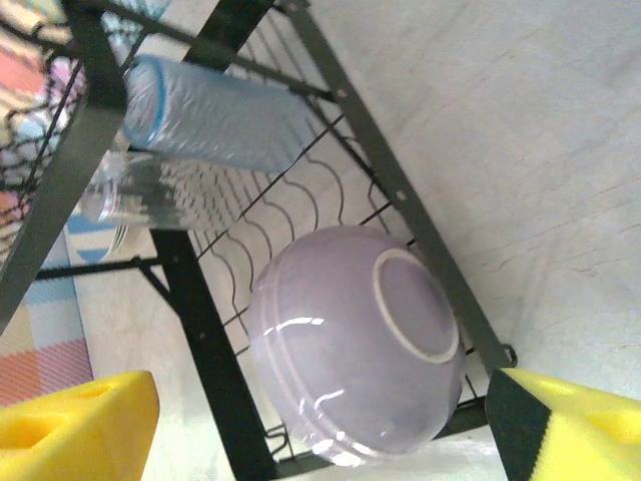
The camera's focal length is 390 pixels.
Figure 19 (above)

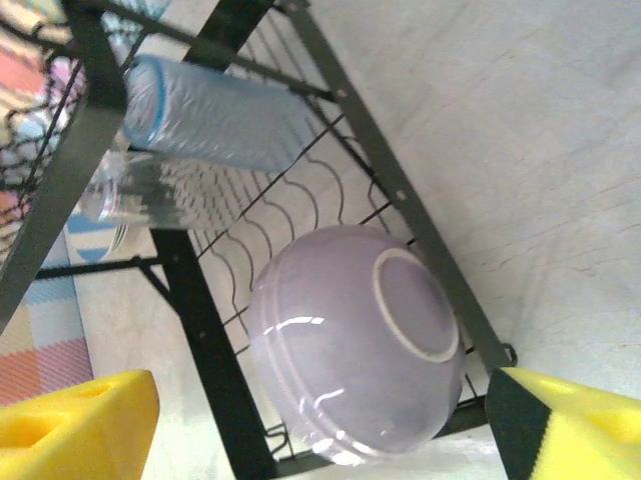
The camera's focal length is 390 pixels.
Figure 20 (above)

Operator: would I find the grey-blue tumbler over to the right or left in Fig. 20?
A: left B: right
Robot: A: left
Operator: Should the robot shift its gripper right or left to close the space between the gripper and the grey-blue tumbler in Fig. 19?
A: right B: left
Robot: B: left
